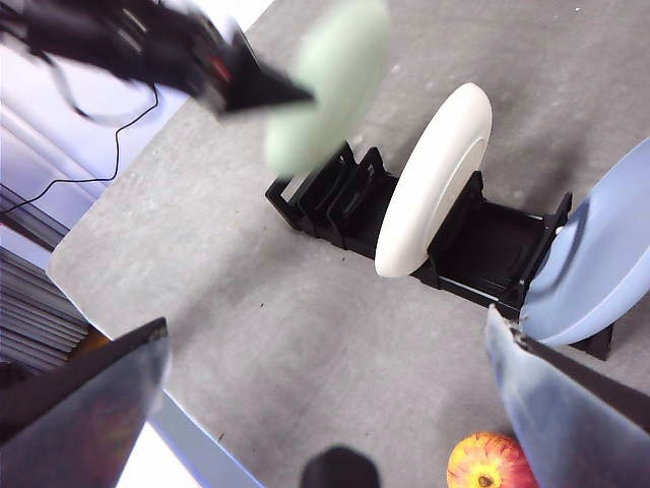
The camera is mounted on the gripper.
Prompt: Determine whether the spot at pixel (404, 301) is positioned farther from the camera than the spot at pixel (347, 450). Yes or no?
Response: yes

Prompt: checking depth order, the spot at pixel (187, 301) or the spot at pixel (443, 264) nearer the camera?
Response: spot at pixel (443, 264)

Prompt: Which is the closer of the two, the spot at pixel (306, 84) or the spot at pixel (470, 212)?
Response: spot at pixel (306, 84)

